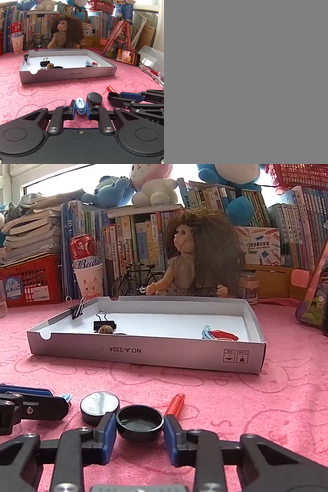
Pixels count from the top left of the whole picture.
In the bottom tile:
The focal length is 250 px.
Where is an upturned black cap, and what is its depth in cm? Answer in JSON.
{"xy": [140, 422], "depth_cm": 16.1}
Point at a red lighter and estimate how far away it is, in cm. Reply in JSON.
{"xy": [175, 404], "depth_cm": 19.7}
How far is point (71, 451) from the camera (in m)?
0.077
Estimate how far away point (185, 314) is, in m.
0.467
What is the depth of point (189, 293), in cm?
53.4
